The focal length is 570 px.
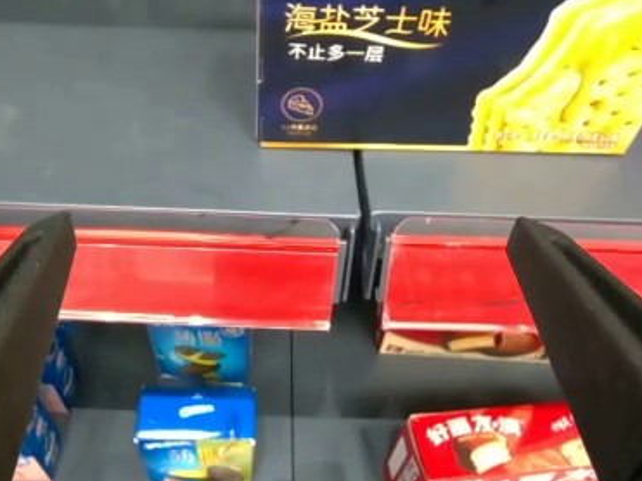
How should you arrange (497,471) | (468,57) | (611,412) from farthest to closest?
(497,471) > (468,57) > (611,412)

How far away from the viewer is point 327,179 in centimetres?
24.1

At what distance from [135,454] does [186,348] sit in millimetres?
116

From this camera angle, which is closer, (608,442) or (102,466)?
(608,442)

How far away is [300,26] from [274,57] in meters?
0.015

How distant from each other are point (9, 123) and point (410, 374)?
48.6 centimetres

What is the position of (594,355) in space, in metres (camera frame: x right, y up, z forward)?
(0.044, -0.019, 0.099)

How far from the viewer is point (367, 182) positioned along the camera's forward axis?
0.788ft

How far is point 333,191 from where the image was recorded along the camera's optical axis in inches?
9.33

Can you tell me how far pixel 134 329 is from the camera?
60.8 cm

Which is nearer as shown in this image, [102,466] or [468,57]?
[468,57]

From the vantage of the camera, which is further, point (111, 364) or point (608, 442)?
point (111, 364)

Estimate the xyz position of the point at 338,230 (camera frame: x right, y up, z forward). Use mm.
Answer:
(6, 4, 225)

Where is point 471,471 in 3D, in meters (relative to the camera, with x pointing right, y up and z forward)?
(0.117, -0.183, 0.465)

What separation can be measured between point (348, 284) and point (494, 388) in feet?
1.462

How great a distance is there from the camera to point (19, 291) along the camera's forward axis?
9.2 centimetres

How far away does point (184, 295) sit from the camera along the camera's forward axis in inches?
8.97

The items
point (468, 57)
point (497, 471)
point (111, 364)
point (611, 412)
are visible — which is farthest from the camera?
point (111, 364)

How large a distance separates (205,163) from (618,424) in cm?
18.6

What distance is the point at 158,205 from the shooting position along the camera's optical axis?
0.731 feet

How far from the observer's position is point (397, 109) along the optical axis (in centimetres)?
23.8

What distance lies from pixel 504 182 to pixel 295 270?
95 millimetres

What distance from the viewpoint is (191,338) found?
0.520 meters
